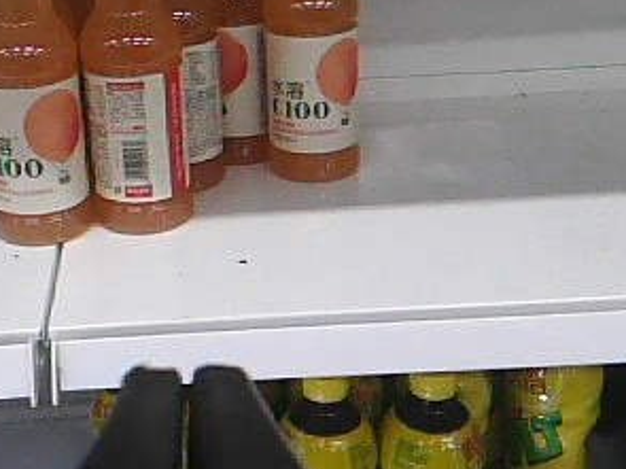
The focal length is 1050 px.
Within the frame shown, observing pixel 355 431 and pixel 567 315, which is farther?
pixel 355 431

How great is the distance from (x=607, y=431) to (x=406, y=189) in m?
0.332

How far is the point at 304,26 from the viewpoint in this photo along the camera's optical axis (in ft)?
2.261

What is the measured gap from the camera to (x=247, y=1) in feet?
2.342

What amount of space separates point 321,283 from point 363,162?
183 millimetres

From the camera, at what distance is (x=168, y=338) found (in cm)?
56.2

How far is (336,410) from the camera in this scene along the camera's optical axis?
27.32 inches

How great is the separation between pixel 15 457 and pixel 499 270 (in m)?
0.515

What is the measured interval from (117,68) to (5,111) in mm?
72

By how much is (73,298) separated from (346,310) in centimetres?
15.4

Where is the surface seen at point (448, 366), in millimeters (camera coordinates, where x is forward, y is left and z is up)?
(585, -72, -71)

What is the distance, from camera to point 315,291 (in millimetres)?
599

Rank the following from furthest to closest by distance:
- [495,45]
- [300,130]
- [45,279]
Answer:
[495,45]
[300,130]
[45,279]

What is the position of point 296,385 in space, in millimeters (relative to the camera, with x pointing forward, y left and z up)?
(708, 12, -100)

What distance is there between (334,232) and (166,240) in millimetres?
105

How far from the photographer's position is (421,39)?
2.857ft

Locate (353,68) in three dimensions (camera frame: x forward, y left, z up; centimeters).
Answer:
(71.4, -2.7, 11.2)

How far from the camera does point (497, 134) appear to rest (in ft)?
2.657

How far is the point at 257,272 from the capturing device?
0.619 meters

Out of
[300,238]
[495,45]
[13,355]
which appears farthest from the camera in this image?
[495,45]

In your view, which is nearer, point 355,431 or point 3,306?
point 3,306

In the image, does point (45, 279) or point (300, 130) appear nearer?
point (45, 279)

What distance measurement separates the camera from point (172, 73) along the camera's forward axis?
2.060ft
